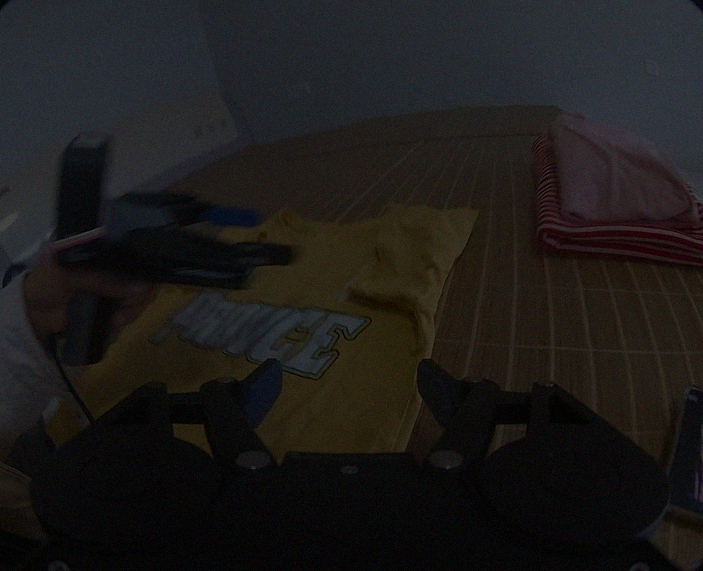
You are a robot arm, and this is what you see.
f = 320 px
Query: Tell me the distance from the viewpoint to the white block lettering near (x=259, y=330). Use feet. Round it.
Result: About 1 ft from the camera.
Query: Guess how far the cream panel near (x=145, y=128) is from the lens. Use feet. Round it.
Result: About 5 ft.
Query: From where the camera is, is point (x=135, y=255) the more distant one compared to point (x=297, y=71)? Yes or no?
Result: no
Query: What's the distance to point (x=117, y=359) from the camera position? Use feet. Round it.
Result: Approximately 1 ft.
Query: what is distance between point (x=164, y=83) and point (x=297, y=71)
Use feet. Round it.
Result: Around 3 ft.
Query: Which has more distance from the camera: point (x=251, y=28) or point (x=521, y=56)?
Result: That's point (x=251, y=28).
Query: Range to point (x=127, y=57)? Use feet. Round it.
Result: 4 ft or so.
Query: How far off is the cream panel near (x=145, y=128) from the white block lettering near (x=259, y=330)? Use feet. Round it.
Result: My estimate is 6 ft.
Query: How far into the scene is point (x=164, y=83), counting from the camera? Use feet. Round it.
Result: 5 ft from the camera.
